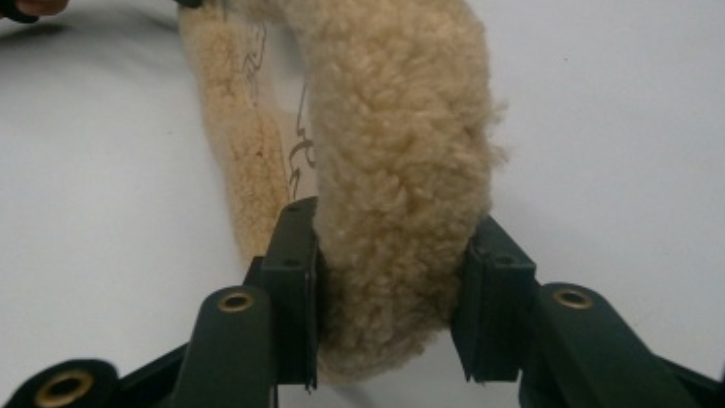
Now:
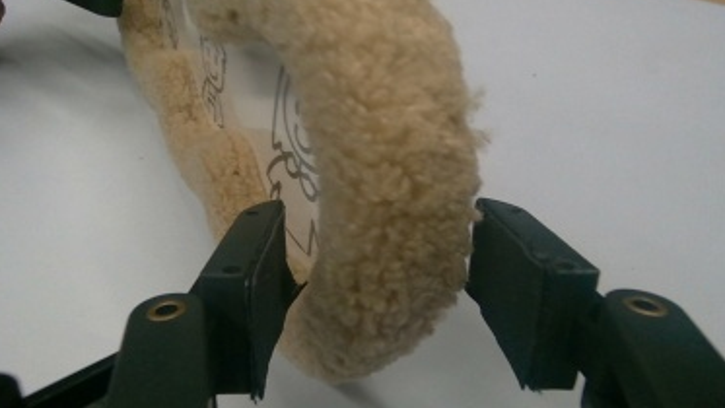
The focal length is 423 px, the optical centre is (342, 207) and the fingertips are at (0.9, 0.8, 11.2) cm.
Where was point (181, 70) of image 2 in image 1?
[226, 44]
